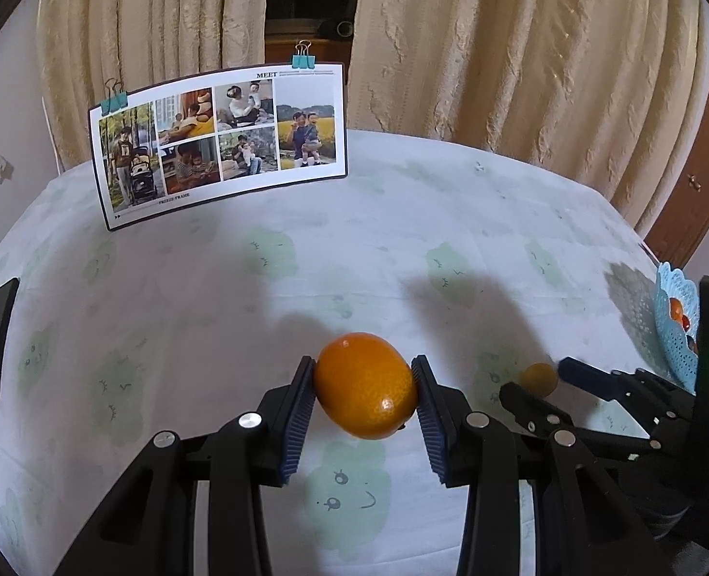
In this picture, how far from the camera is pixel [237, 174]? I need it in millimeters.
289 mm

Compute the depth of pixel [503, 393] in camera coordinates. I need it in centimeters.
16.0 cm

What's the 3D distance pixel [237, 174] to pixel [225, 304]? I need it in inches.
6.5 in

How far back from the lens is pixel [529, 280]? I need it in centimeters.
25.2 cm

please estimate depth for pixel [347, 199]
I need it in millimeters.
310 mm

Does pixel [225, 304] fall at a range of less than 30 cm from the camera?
yep

